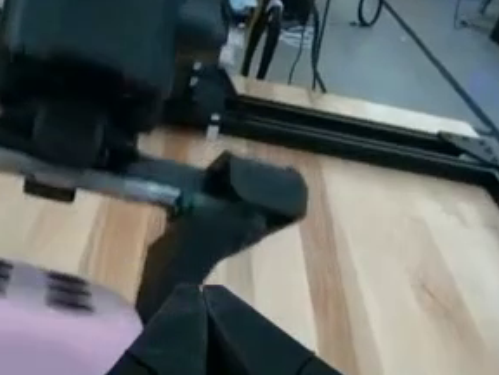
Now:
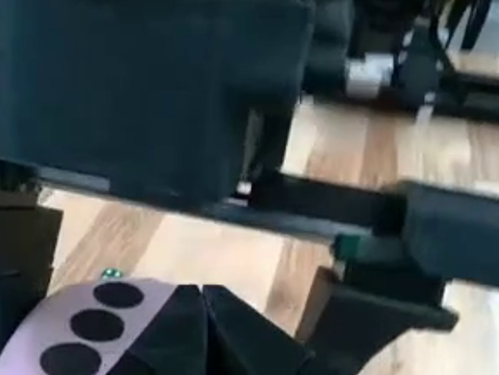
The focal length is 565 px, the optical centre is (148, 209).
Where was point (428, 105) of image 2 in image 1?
[215, 124]
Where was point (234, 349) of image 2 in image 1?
on the gripper
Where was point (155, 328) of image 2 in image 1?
on the gripper
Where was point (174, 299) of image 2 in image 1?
on the gripper
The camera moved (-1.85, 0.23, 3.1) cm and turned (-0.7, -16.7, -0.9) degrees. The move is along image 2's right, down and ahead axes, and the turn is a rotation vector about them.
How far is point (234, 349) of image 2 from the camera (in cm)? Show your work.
Match in image 1: it moves with the camera, so can't triangulate
Depth by eye ≈ 7.7 cm
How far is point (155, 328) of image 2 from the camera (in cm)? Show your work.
Match in image 1: it moves with the camera, so can't triangulate
Depth by eye ≈ 8.3 cm
